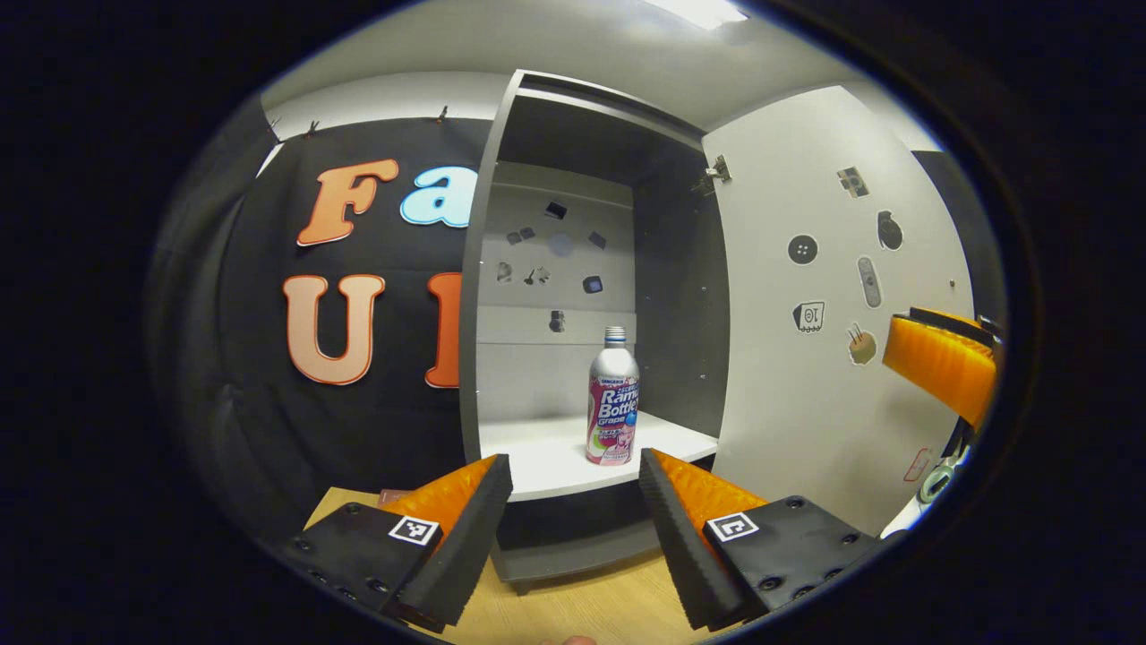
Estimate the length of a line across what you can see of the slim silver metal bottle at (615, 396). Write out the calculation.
Real size ≈ 6.0 cm
Edge pixels: (589, 395), (638, 397)
Size in the image = sqrt((638 - 589)^2 + (397 - 395)^2) = 49 px
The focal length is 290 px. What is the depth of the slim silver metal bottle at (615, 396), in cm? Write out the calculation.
Depth = focal length * real size / size in the image = 290 * 6.0 / 49 = 35.5 cm
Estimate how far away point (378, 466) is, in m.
0.568
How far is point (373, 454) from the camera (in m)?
0.566
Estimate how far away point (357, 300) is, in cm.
56.6
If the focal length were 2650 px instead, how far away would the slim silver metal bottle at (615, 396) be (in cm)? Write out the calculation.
Depth = focal length * real size / size in the image = 2650 * 6.0 / 49 = 324.5 cm
